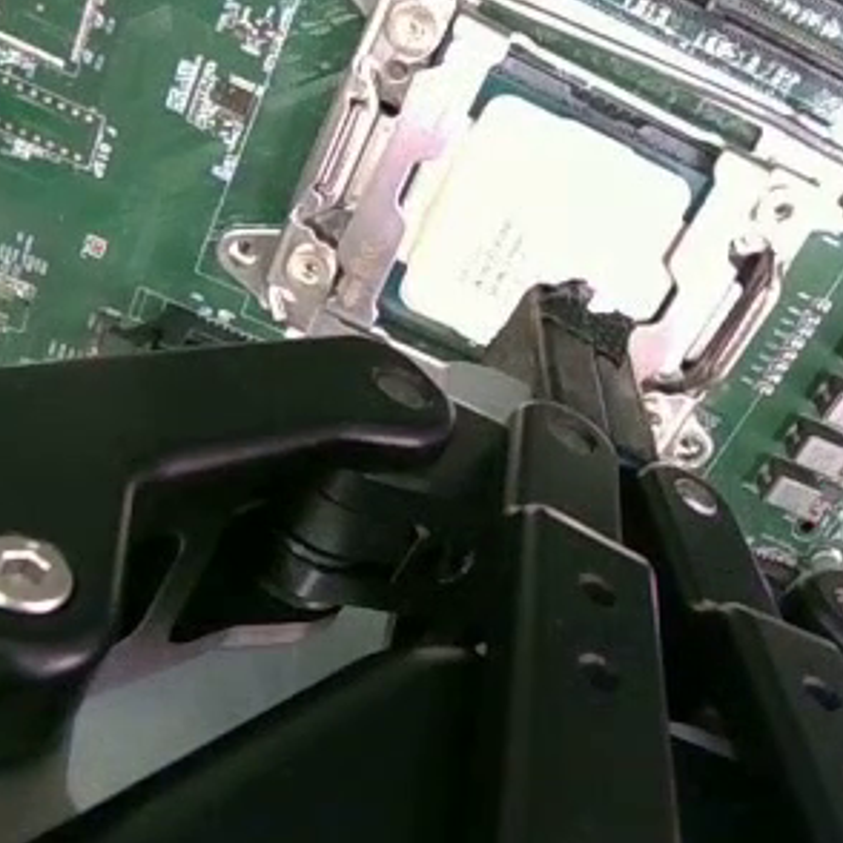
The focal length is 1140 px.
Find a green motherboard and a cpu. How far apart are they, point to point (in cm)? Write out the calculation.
Green motherboard: pixel (78, 124), depth ≈ 19.9 cm
Cpu: pixel (534, 222), depth ≈ 19.5 cm
Difference in the image plane ≈ 8.2 cm
Depth difference = 19.9 - 19.5 = 0.4 cm
Distance = √(difference in the image plane² + depth difference²) = √(8.2² + 0.4²) = 8.2 cm
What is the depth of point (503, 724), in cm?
7.5
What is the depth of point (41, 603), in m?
0.071
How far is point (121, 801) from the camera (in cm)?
6.8
